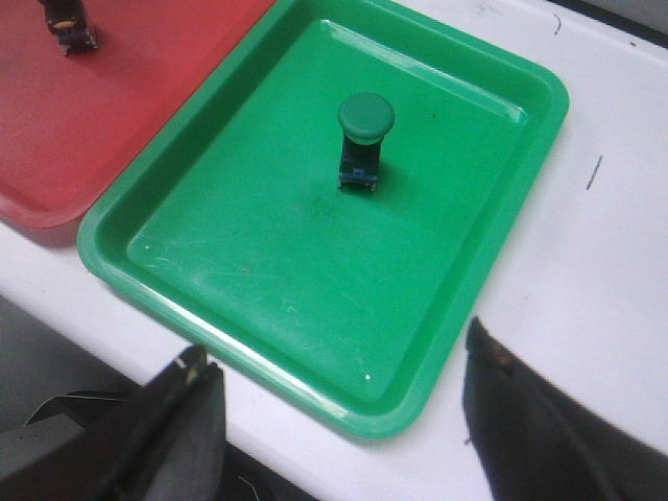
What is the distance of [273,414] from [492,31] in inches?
15.43

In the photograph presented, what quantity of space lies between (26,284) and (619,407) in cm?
41.1

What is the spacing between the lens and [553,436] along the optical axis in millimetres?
74

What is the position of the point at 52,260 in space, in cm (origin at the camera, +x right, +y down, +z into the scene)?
(-19.7, 1.6, 36.7)

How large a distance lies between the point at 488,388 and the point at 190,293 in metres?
0.30

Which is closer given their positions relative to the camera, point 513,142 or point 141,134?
point 141,134

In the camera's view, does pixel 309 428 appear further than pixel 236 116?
No

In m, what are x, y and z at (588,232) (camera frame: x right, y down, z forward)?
(0.198, -0.005, 0.399)

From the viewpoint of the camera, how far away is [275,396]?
336 millimetres

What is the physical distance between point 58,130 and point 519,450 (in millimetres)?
429

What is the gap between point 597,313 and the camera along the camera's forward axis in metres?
0.37

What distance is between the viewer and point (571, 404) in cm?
8.3

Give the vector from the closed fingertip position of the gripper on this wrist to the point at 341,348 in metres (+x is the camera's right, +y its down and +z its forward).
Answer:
(0.005, 0.043, 0.235)

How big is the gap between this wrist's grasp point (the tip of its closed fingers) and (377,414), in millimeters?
208

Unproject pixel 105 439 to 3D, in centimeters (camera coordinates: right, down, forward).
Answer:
(-3.3, 2.9, 7.6)

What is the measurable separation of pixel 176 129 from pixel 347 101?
135 mm

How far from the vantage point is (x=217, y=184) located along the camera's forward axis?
402 mm

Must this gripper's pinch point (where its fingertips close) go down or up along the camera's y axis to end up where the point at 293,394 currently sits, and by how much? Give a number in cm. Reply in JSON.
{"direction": "down", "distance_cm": 6.3}

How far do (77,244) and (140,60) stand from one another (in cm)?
18.9

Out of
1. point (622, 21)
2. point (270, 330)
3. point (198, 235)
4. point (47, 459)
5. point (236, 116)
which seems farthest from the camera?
point (622, 21)

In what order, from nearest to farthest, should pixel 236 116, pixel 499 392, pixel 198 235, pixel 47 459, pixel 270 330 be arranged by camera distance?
pixel 47 459, pixel 499 392, pixel 270 330, pixel 198 235, pixel 236 116

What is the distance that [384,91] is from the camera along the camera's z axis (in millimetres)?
450

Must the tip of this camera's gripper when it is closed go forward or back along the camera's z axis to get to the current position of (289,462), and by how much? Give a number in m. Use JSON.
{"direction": "forward", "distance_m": 0.204}

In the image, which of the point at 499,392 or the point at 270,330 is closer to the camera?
the point at 499,392

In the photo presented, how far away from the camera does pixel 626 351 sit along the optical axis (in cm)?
36.1

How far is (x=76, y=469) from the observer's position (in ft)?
0.22

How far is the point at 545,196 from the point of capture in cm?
41.0
